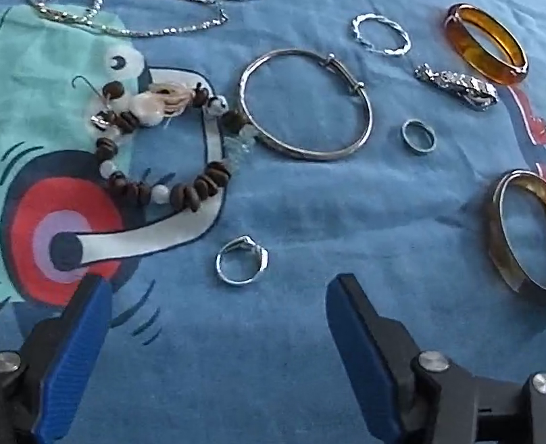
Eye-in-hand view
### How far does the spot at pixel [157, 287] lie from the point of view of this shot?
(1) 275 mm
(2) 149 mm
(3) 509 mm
2

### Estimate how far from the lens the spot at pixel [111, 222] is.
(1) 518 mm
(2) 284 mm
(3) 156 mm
3

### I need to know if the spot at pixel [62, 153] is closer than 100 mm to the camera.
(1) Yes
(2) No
2

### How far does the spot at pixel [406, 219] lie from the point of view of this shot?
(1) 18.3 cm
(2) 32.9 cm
1

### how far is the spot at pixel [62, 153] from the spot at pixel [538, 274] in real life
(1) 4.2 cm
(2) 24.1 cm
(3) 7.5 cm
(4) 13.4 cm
2

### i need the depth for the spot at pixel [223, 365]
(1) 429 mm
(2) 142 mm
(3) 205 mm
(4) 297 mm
2

